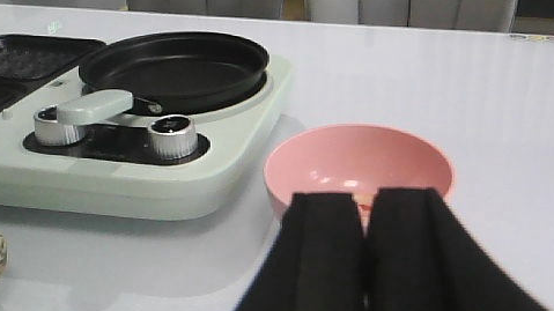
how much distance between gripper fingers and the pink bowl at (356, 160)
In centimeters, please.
32.6 cm

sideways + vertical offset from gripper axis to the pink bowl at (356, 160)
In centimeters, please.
0.2 cm to the left, 14.3 cm down

